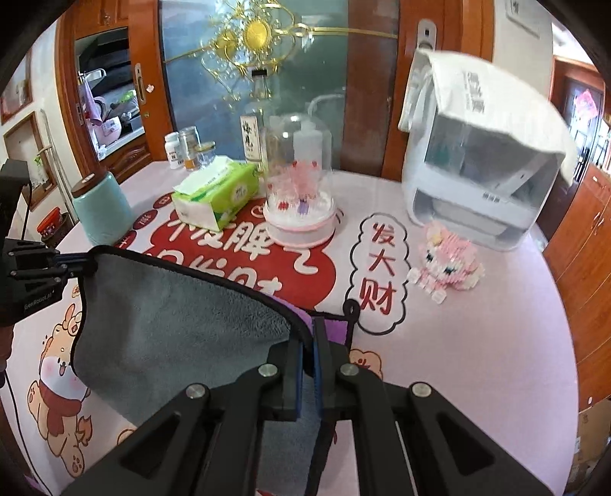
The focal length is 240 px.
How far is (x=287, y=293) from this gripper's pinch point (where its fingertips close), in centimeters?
14.8

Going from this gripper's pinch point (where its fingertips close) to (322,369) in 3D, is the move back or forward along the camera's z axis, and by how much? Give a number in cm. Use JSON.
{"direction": "back", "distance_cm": 5.2}

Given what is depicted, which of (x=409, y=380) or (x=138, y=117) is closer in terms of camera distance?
(x=409, y=380)

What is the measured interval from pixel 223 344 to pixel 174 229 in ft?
1.010

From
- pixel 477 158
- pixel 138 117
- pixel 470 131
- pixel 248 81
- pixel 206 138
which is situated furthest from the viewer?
pixel 138 117

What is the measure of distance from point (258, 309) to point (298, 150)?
194 millimetres

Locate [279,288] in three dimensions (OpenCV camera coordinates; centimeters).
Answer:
(-3.3, 3.2, 28.1)

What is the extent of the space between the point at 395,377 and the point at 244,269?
0.741 ft

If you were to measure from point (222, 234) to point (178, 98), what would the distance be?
0.497m

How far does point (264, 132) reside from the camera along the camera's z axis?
0.816 feet

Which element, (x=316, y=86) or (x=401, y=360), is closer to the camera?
(x=401, y=360)

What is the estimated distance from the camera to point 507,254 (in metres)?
0.319

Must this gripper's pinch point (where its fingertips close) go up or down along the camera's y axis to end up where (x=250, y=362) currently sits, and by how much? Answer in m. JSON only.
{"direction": "down", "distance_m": 0.025}

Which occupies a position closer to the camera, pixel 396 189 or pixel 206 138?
pixel 396 189

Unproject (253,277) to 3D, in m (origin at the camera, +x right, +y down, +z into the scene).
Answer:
(-0.067, 0.019, 0.292)

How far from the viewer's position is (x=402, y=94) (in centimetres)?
33.8

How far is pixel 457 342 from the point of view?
8.76 inches

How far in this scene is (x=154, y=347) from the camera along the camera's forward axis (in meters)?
0.143

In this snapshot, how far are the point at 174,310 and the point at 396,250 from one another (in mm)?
292

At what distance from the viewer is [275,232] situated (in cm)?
31.7

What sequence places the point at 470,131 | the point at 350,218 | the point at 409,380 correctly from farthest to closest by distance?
the point at 350,218
the point at 470,131
the point at 409,380

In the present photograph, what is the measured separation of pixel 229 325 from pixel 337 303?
15.3 centimetres

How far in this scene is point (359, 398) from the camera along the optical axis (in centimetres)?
6.3

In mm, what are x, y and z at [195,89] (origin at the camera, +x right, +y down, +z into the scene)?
(-301, -468, 449)

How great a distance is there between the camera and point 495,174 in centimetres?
24.3

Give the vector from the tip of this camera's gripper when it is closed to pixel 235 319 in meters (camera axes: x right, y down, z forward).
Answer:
(-0.045, -0.001, 0.009)

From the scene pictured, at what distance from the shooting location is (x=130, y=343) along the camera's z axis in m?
0.145
